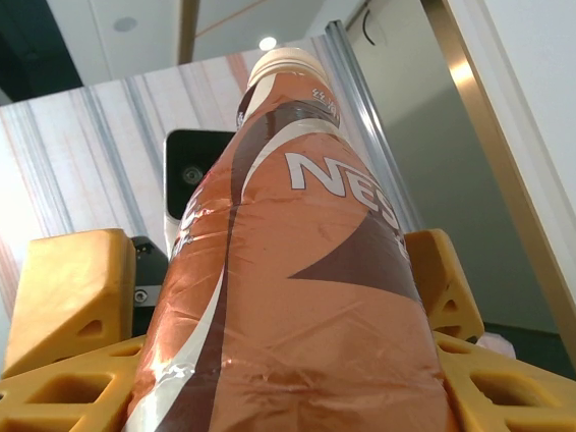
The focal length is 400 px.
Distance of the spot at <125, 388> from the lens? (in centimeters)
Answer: The camera is 6.7 centimeters from the spot at <125, 388>.
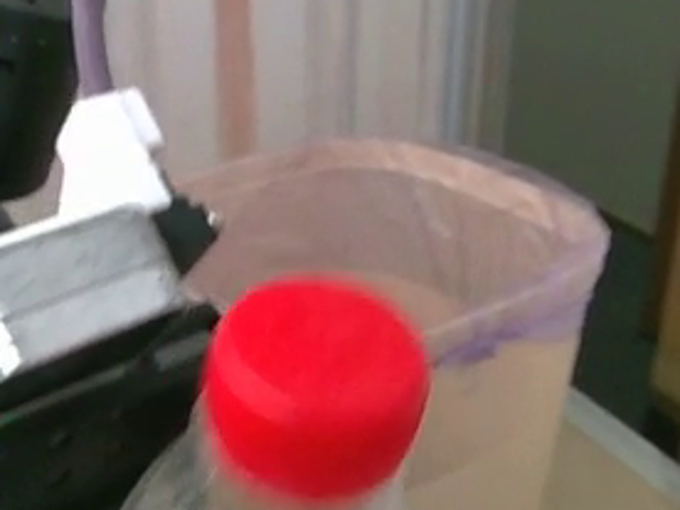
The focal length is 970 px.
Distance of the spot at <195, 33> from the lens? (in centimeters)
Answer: The camera is 81.3 centimeters from the spot at <195, 33>.
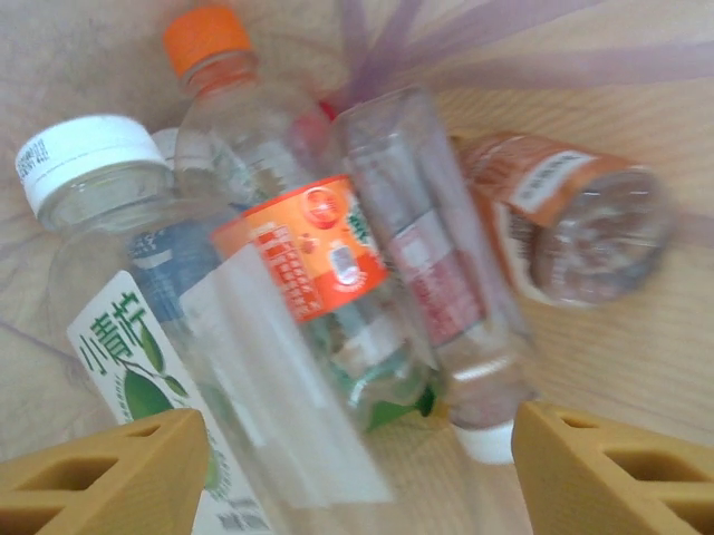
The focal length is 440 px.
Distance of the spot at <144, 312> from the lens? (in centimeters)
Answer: The camera is 11.1 centimeters from the spot at <144, 312>.
